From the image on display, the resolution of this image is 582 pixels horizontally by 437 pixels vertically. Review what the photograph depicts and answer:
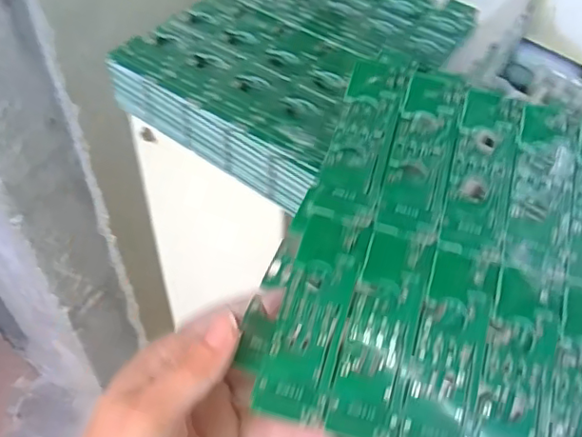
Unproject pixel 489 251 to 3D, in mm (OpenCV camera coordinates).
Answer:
(103, 17, 297)

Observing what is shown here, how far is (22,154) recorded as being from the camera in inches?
27.46

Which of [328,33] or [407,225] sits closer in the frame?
[407,225]

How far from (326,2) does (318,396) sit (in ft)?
0.96

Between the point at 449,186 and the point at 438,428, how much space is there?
12.7 centimetres

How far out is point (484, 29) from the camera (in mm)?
549

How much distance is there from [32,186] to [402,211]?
0.58m

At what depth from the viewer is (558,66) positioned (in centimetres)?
64.5

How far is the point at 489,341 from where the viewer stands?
27.7 cm

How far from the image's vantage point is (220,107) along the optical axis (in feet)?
1.15

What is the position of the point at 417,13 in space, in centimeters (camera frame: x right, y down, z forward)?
(9.3, -14.9, 42.9)

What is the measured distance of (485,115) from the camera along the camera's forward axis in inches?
13.11

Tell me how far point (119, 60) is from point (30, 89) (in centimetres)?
35.1

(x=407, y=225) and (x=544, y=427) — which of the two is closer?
(x=544, y=427)

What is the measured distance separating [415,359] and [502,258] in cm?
7.2

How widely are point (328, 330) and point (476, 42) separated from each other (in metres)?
0.38

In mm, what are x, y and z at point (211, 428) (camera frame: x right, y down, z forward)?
(-39, 104, 284)

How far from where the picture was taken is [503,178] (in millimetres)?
317

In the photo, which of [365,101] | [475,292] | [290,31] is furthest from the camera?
[290,31]

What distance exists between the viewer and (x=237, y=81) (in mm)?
365

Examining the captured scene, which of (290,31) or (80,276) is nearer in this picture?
(290,31)

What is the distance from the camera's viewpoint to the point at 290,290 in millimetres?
284

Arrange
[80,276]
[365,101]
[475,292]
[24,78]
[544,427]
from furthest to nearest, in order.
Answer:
[80,276], [24,78], [365,101], [475,292], [544,427]
